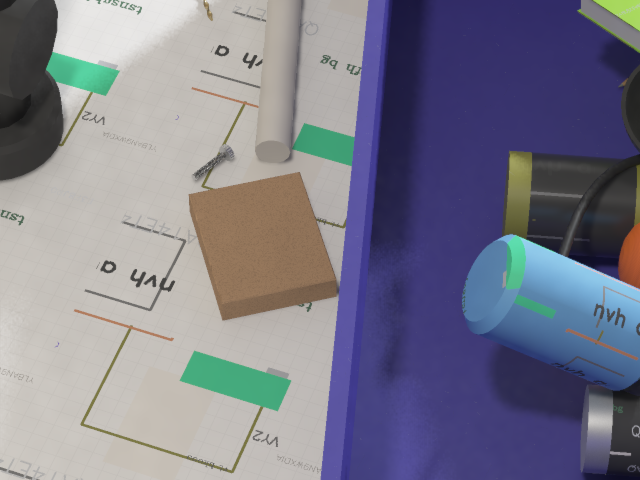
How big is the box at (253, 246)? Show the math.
Actual size ≈ 8.1 cm
Edges: (203, 257), (320, 233)
Size in the image = √((320 - 203)² + (257 - 233)²) = 119 px
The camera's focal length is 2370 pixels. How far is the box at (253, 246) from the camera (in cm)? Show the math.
Depth = focal length · actual size / size in the image = 2370 · 8.1 / 119 = 161.3 cm
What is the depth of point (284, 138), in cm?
166.1
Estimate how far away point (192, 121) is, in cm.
170.0
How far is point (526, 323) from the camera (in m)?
1.419
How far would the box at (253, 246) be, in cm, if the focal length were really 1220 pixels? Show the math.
Depth = focal length · actual size / size in the image = 1220 · 8.1 / 119 = 83.0 cm
